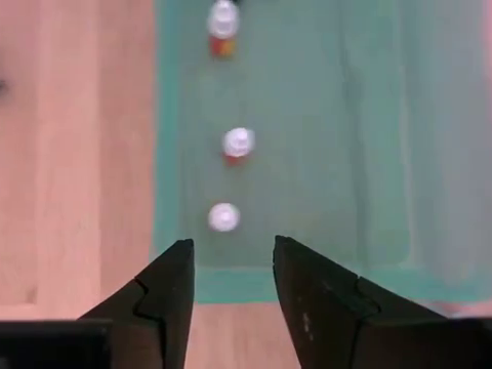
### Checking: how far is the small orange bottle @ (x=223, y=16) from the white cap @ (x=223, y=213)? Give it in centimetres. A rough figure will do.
14

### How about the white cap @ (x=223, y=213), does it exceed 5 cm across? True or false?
False.

